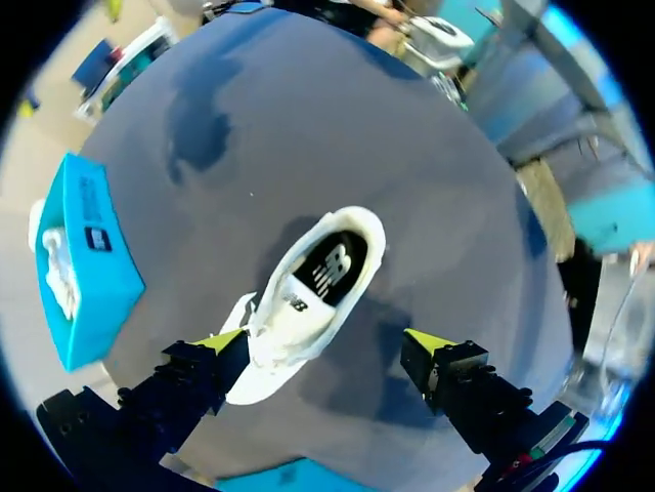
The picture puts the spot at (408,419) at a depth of 25.9cm.
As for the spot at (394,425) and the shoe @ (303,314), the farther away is the spot at (394,425).
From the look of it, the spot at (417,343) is 8.7cm from the camera.
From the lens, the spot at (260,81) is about 29.1cm away.
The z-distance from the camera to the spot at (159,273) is 27.0cm.
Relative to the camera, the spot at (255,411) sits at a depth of 25.8cm.
